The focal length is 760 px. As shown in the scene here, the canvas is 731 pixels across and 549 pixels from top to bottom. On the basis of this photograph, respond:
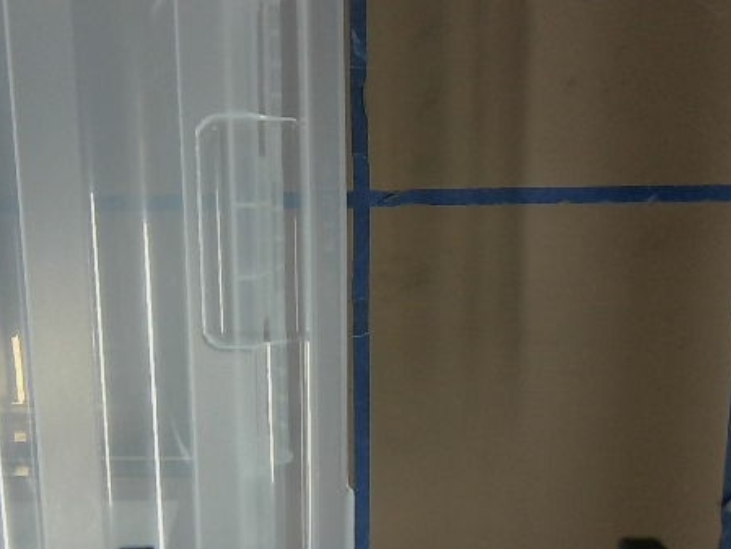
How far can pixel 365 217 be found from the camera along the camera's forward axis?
1.506ft

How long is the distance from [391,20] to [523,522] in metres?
0.324

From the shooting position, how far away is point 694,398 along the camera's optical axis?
487 mm

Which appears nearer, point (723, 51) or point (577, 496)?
point (723, 51)

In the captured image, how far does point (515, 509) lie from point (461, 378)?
9.5 centimetres

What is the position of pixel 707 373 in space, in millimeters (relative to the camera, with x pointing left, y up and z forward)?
(-214, -62, 485)

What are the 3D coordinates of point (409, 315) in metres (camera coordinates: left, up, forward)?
(-0.027, -0.025, 0.471)

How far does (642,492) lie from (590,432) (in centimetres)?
5.4

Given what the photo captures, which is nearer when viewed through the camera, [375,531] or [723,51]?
[723,51]

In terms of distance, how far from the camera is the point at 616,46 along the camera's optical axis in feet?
1.481

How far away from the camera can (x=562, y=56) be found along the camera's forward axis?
1.480 feet

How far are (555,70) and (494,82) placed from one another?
37 mm

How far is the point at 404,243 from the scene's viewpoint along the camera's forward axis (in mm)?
463

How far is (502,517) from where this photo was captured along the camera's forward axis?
1.620 feet

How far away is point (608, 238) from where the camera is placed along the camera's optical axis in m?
0.469

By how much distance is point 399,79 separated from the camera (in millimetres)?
448

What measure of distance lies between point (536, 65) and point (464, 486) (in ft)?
0.865

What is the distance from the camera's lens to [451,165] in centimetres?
45.8

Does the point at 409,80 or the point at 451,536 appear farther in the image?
the point at 451,536

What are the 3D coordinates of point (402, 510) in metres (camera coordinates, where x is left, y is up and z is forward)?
(-0.024, -0.153, 0.490)

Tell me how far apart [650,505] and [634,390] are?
79 millimetres
